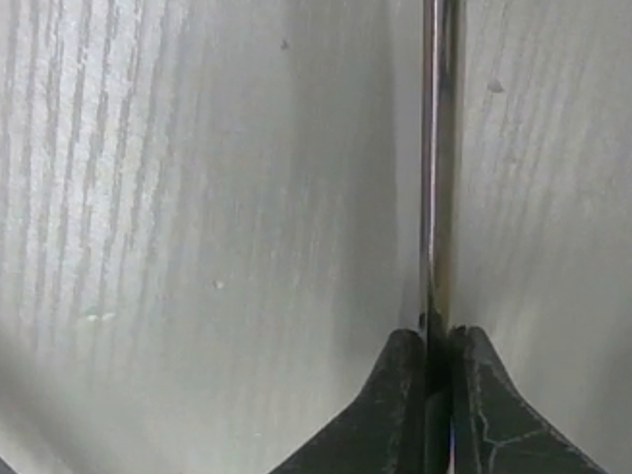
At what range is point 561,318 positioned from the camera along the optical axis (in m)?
0.15

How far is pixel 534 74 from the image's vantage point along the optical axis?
0.443 ft

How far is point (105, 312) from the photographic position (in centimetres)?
15.2

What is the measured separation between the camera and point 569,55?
13.3cm

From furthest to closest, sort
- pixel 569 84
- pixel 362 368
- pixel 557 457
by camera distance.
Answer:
pixel 362 368 > pixel 569 84 > pixel 557 457

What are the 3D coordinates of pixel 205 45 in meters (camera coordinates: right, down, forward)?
(-0.016, -0.030, 0.135)

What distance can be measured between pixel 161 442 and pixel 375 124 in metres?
0.07

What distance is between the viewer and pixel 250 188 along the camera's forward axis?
14.3cm

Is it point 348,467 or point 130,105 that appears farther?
point 130,105

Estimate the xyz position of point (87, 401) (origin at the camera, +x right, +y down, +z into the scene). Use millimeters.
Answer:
(-40, 30, 159)

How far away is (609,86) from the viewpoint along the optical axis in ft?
0.44

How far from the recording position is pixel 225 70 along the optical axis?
0.446ft

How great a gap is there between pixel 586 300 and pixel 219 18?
0.266ft

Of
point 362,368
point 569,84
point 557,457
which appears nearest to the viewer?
point 557,457

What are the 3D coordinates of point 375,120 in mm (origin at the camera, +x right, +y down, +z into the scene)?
(10, -19, 138)

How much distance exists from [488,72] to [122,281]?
0.07m

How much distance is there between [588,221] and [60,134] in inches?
3.52

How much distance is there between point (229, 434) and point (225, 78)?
6.7 centimetres

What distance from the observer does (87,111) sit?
139mm

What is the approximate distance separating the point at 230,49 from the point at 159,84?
1.3cm

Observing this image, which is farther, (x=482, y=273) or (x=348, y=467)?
(x=482, y=273)

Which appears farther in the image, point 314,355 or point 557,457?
point 314,355

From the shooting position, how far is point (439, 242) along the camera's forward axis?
0.481 feet
